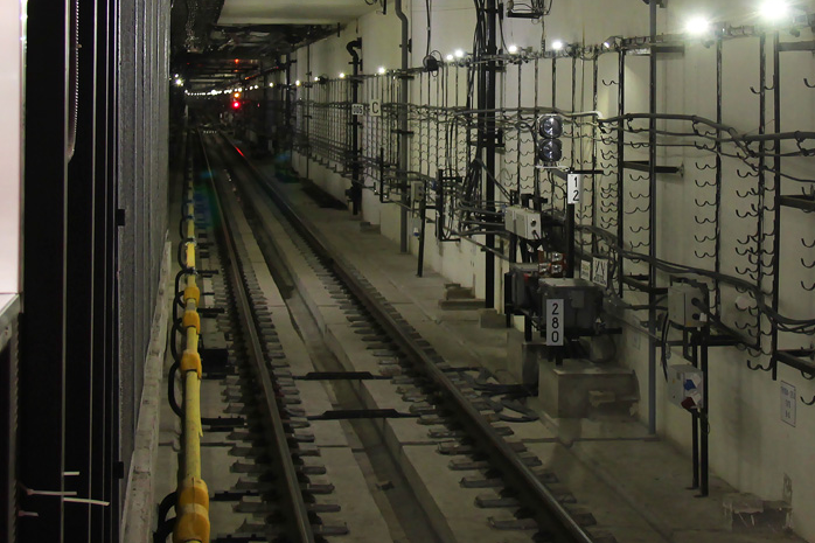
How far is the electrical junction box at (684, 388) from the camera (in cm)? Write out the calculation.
Edges: (684, 359), (690, 412)
True size ~ 37.6 cm
Apparent size = sqrt((690 - 684)**2 + (412 - 359)**2) = 53 px
Focal length ~ 1100 px
Depth = focal length * true size / apparent size = 1100 * 37.6 / 53 = 780.4 cm
